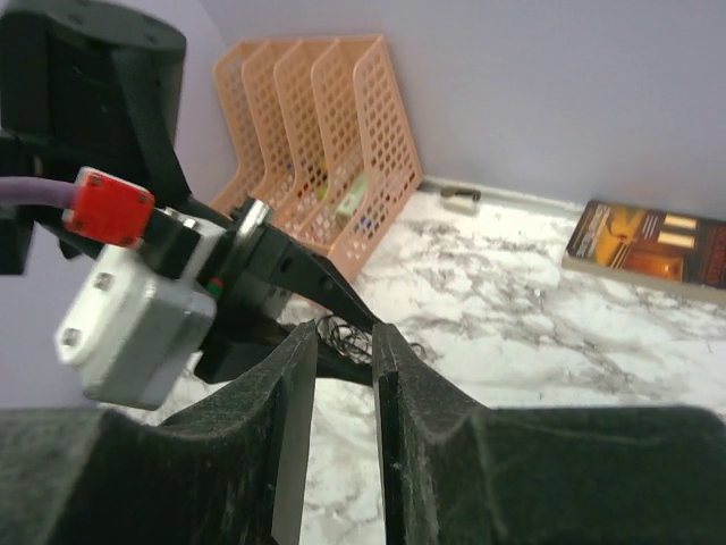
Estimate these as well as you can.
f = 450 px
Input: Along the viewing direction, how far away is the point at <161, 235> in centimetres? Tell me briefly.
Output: It's 13.5 centimetres away.
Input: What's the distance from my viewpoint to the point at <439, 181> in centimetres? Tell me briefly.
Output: It's roughly 82.7 centimetres from the lens.
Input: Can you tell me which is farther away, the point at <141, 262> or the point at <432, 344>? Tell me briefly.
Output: the point at <432, 344>
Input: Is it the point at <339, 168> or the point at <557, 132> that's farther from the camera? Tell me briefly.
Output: The point at <339, 168> sits farther back.
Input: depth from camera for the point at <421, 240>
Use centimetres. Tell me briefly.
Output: 75.6 centimetres from the camera.
